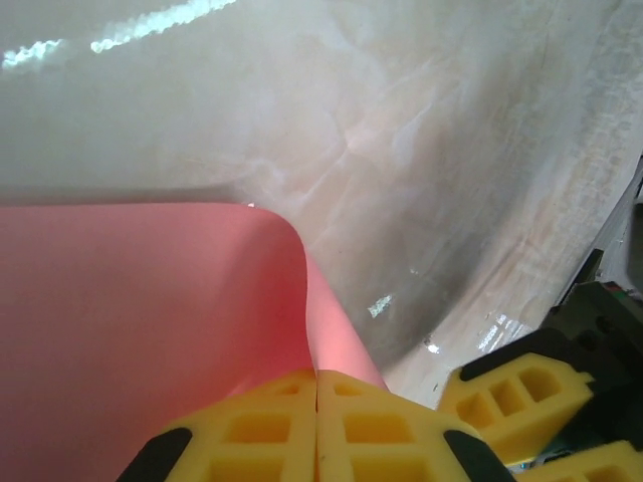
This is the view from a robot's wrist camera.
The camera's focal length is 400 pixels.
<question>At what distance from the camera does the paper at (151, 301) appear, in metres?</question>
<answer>0.074 metres.</answer>
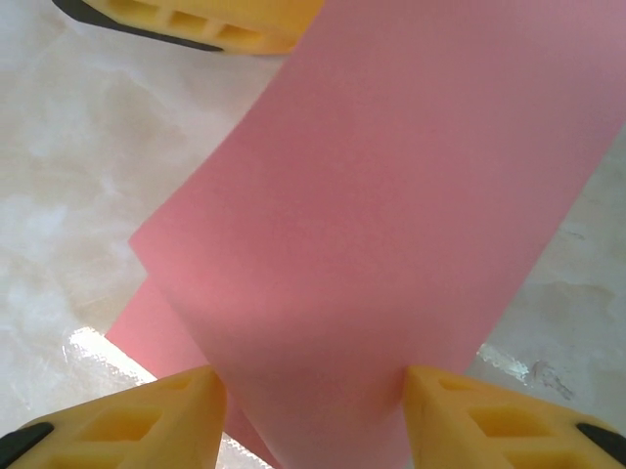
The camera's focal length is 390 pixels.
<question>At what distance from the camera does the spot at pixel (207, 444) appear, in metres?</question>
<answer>0.081 metres.</answer>
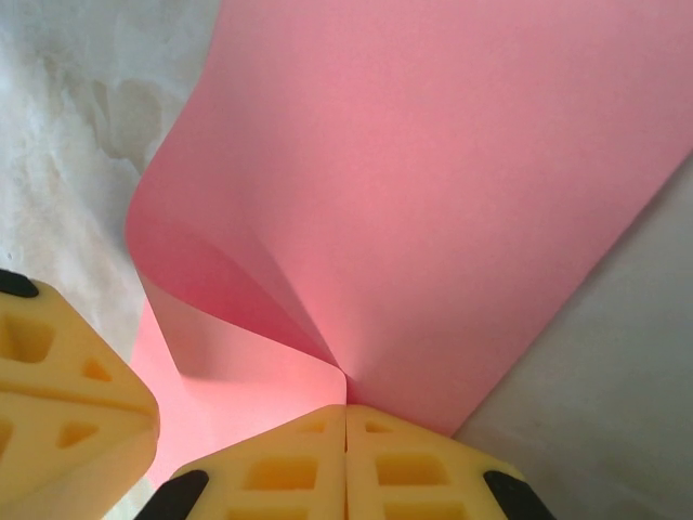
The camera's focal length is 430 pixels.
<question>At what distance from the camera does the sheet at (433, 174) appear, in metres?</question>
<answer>0.073 metres.</answer>
